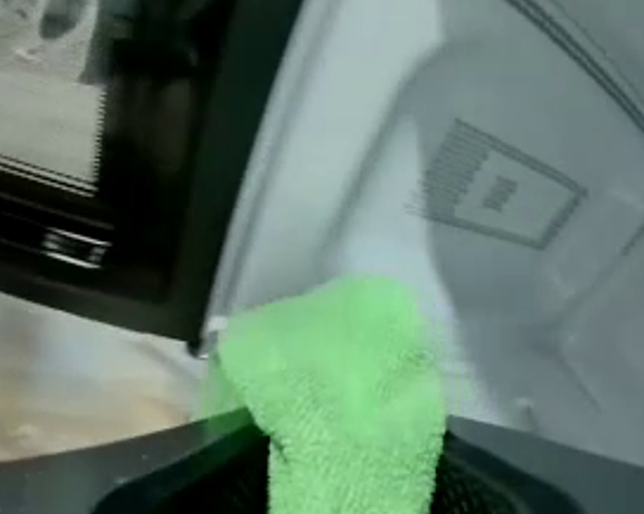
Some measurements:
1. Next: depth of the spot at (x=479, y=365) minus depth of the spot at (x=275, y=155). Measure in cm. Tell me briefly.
7.7 centimetres farther.
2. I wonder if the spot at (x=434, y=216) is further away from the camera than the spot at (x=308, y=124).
Yes
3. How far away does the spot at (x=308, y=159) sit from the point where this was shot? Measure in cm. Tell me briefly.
About 13.7 centimetres.
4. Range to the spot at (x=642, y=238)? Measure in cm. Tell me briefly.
Maybe 21.0 centimetres.
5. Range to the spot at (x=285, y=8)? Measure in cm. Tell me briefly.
Roughly 10.5 centimetres.
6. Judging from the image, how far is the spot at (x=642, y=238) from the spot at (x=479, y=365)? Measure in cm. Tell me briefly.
16.2 centimetres
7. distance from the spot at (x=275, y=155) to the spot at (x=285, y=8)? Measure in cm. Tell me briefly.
Close to 5.4 centimetres.
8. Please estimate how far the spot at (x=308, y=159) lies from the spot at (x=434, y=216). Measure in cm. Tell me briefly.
About 8.1 centimetres apart.
